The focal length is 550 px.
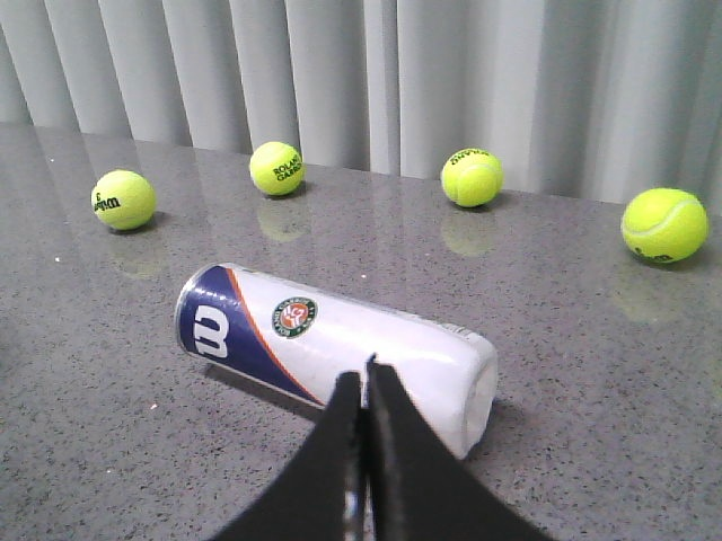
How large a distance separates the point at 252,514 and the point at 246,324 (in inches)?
11.17

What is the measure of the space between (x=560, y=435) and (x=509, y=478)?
4.8cm

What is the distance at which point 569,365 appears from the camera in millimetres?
393

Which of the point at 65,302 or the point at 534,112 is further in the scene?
the point at 534,112

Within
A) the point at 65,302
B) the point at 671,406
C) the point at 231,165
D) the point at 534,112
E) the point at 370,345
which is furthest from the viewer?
the point at 231,165

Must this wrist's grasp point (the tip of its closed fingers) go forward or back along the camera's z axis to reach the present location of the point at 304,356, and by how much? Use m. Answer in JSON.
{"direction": "forward", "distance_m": 0.206}

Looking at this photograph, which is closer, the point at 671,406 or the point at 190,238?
the point at 671,406

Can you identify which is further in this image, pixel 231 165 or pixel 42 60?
pixel 42 60

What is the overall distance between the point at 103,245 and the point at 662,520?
1.829 feet

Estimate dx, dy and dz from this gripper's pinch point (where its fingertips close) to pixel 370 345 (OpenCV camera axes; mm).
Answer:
(4, 17, 191)

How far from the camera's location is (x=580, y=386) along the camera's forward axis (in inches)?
14.74

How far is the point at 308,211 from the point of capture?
663 millimetres

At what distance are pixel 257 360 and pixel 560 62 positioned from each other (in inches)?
18.74

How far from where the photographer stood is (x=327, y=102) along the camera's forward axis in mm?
780

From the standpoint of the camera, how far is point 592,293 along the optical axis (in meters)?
0.474

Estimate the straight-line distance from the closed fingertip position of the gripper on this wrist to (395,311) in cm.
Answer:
22.2

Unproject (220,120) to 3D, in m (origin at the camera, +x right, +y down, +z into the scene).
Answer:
(-0.225, -0.226, 0.918)

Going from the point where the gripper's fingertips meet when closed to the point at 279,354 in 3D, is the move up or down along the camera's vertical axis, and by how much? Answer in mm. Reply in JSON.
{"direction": "down", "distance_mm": 26}

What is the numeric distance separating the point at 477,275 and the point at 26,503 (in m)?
0.375

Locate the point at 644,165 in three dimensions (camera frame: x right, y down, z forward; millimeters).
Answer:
(315, -101, 614)

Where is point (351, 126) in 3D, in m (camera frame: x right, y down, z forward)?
(-0.008, -0.186, 0.792)

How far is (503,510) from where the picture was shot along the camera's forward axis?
0.066 m

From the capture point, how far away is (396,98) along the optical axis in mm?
728

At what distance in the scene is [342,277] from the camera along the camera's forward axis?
1.710 feet

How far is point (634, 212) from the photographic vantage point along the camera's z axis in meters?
0.503

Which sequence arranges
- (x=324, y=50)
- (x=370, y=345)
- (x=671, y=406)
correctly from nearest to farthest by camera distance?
(x=370, y=345), (x=671, y=406), (x=324, y=50)
